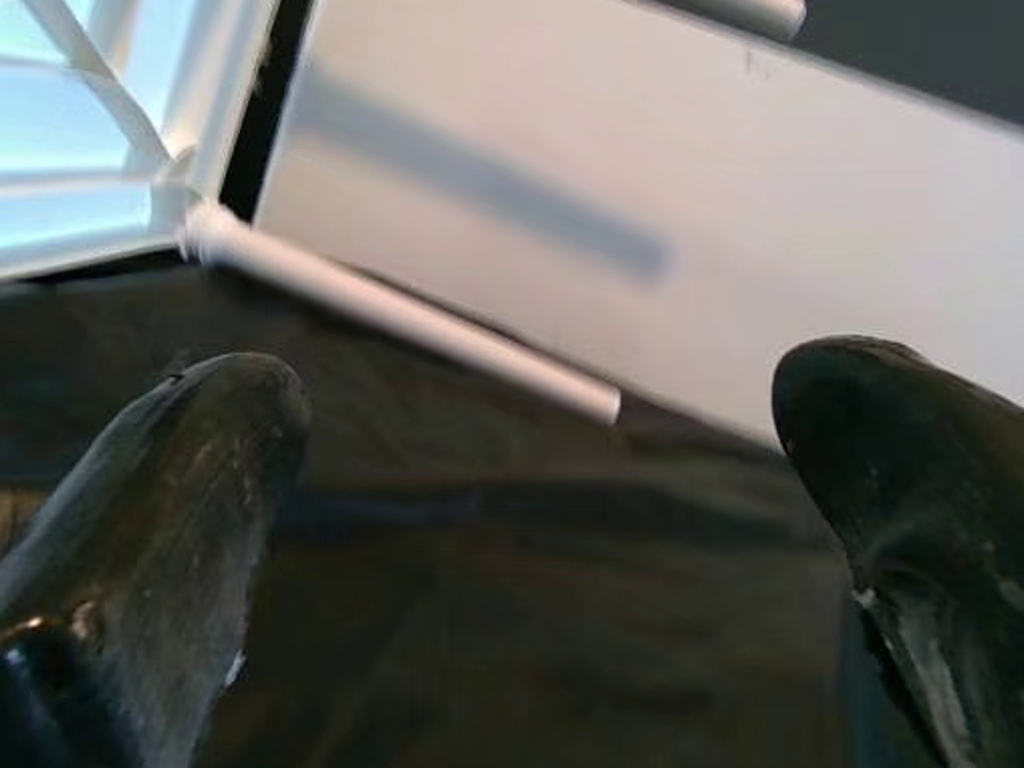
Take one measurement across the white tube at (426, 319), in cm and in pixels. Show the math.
Real span ≈ 37.4 cm
Opposite edges: (186, 224), (619, 396)
Span in pixels = √((619 − 186)² + (396 − 224)²) = 466 px
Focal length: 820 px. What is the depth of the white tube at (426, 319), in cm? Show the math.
Distance = focal length × real span / span in pixels = 820 × 37.4 / 466 = 65.8 cm
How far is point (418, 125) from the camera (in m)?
0.836
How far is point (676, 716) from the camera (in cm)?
31.8
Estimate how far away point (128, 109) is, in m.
0.519
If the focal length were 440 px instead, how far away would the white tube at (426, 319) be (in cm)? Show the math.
Distance = focal length × real span / span in pixels = 440 × 37.4 / 466 = 35.3 cm
